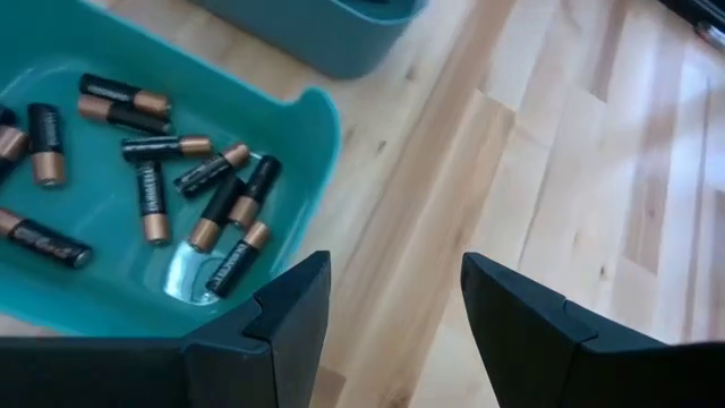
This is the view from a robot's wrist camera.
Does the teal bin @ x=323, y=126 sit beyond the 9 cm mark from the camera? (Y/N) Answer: Y
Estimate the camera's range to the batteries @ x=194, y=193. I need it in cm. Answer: 22.2
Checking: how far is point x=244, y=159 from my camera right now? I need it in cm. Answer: 23.5
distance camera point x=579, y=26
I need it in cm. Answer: 40.2
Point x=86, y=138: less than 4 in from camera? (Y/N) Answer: N
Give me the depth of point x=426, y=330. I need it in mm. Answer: 251
